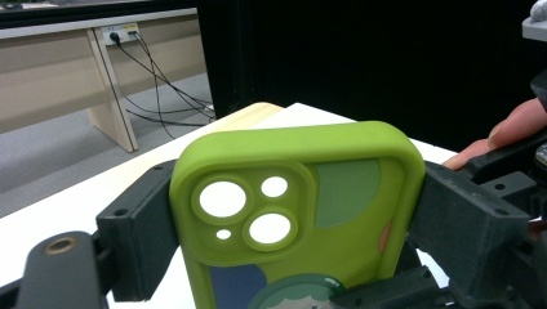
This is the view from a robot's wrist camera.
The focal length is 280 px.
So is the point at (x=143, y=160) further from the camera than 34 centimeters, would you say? yes
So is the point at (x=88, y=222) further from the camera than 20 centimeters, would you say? yes
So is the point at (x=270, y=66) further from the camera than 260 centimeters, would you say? no
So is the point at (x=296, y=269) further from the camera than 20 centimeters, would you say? no
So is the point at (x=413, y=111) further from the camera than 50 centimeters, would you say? yes
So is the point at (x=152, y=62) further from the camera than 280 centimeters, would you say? no
